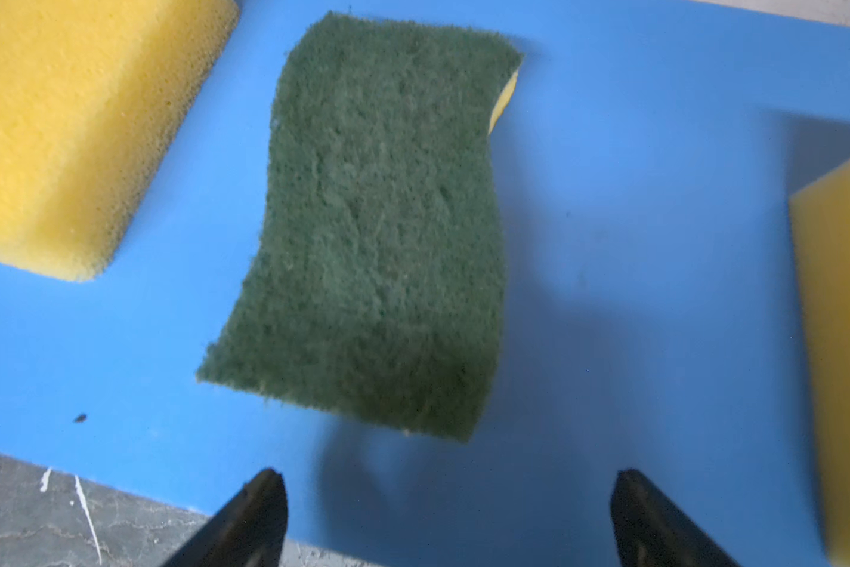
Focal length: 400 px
Should the yellow sponge at (59, 54) go down or up in the frame in order to reach the dark-green sponge at (362, 330)?
=> down
Is the dark-green sponge at (362, 330) too wide to fit between gripper fingers opened all the way to 40 millimeters?
=> yes
The yellow sponge at (59, 54) is the target. Which way does the dark-green sponge at (362, 330) have to move in the image to reach it, right or left?
=> left
